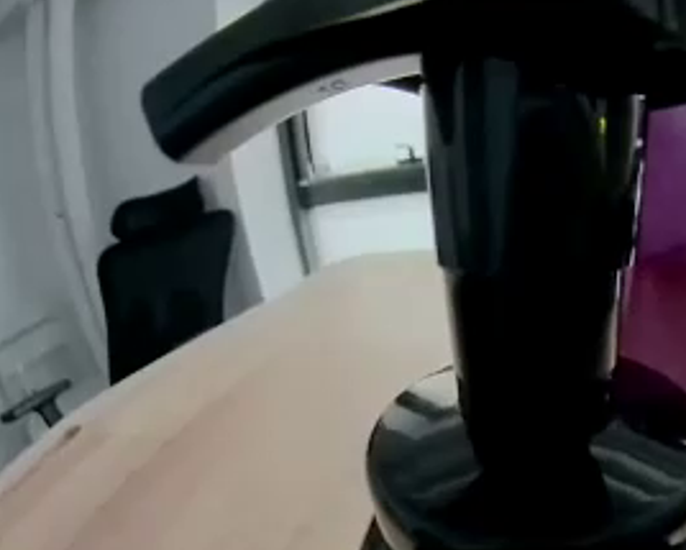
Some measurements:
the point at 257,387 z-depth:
0.3 meters.
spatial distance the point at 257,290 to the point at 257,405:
1.2 meters.
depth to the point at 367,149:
1.5 meters.
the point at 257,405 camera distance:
0.3 meters.
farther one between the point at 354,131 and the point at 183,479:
The point at 354,131.
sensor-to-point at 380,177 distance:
1.5 meters.
